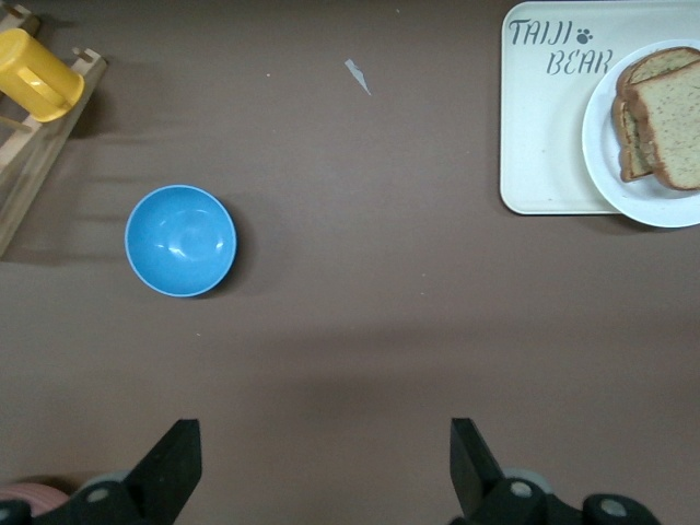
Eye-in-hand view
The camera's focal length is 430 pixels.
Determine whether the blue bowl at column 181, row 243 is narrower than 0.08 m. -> no
